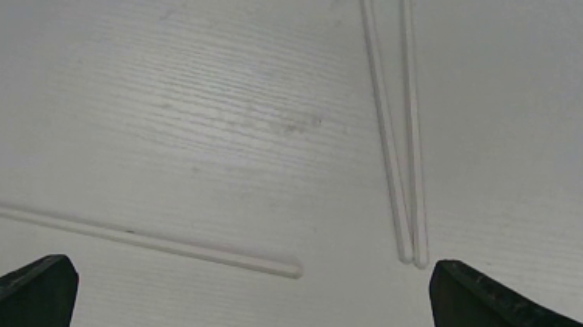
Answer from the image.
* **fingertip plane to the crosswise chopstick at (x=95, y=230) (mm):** 119
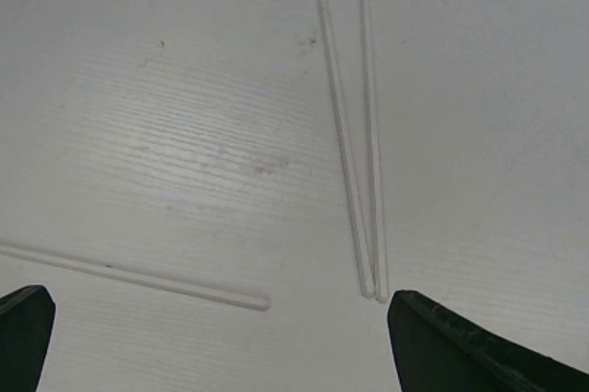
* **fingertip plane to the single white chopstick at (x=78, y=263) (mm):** 120
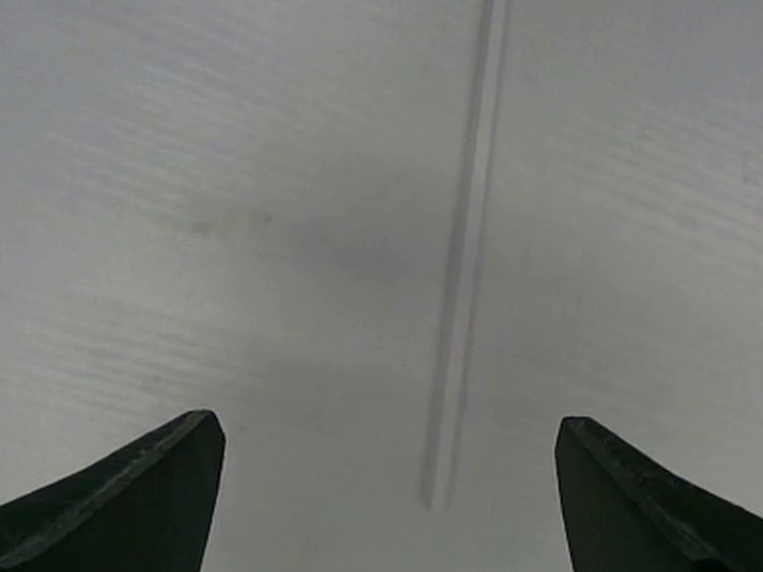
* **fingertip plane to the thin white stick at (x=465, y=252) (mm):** 70
